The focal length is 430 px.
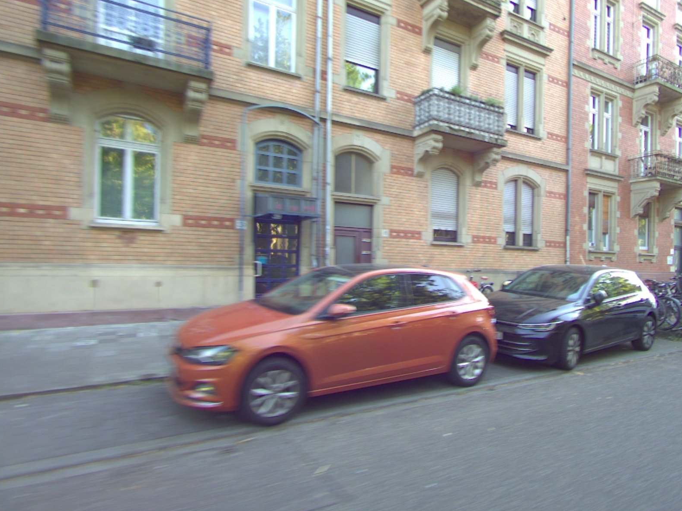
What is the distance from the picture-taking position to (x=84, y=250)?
817cm

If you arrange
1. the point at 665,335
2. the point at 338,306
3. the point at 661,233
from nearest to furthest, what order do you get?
the point at 338,306, the point at 665,335, the point at 661,233

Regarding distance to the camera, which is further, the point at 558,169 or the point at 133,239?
the point at 558,169

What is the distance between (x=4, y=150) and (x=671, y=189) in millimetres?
21810

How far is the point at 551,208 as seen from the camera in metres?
14.5

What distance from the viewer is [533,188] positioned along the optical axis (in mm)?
14187

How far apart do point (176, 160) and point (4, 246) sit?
3203 millimetres

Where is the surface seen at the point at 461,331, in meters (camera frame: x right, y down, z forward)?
(1.52, 0.93, 5.28)

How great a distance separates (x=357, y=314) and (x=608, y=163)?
16185mm

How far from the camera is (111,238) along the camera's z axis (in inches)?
330

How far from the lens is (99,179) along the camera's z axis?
8.96 m

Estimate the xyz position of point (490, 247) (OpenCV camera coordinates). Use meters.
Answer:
(4.66, -0.24, 13.02)

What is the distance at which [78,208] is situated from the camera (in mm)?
8119

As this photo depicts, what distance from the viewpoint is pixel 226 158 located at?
9348 millimetres

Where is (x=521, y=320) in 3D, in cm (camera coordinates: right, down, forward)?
(262, 90, 602)

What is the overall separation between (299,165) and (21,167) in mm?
5235

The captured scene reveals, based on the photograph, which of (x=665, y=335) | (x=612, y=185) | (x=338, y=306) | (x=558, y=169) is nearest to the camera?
(x=338, y=306)

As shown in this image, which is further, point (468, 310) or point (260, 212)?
point (260, 212)

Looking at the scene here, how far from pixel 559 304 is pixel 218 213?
269 inches

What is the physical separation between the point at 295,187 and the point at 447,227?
17.8 feet

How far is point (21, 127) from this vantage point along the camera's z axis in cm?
775

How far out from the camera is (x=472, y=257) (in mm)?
12713

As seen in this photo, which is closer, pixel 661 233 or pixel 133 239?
pixel 133 239
